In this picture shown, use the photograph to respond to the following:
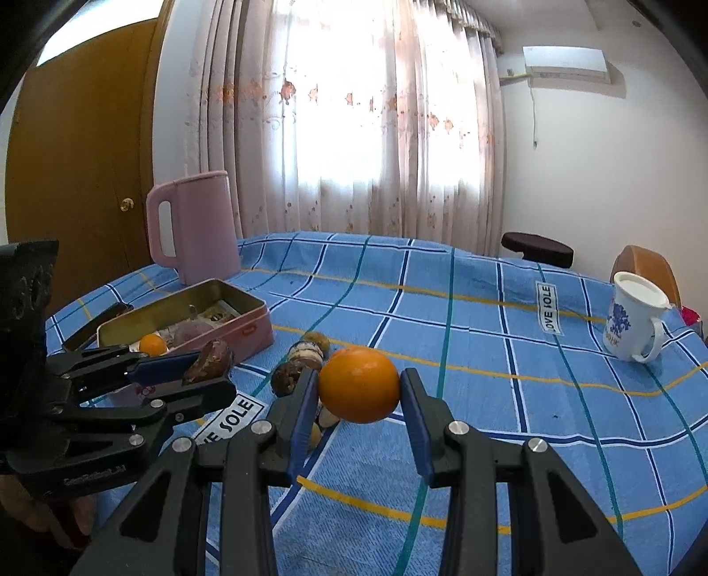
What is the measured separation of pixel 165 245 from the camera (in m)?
0.94

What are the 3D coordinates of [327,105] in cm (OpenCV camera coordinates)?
(-14.3, -95.8, 104.5)

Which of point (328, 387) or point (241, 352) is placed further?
point (241, 352)

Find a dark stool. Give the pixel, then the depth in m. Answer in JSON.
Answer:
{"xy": [538, 248], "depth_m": 1.593}

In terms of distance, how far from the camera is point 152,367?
134 millimetres

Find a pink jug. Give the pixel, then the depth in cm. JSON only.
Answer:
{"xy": [193, 226], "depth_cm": 42.9}

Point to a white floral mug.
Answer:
(633, 321)

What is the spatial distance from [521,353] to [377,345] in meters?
0.17

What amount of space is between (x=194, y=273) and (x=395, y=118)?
1301 millimetres

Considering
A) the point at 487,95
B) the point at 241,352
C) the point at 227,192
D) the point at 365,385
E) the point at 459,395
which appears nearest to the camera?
the point at 365,385

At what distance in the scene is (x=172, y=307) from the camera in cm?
31.7

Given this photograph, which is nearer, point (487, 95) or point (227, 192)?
point (227, 192)

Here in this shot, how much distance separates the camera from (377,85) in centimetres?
111.6

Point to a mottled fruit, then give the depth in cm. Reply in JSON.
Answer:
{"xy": [305, 352], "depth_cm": 23.3}

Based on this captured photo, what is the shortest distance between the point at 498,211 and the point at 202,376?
2.51 m

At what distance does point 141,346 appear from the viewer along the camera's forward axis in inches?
9.00

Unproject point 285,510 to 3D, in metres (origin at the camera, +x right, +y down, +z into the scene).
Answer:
(-0.043, 0.124, 0.126)

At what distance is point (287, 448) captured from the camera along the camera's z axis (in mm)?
72

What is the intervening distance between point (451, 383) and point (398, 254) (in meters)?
0.27

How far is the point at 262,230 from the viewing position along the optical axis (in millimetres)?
1101

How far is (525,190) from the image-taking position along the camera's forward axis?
1948 mm
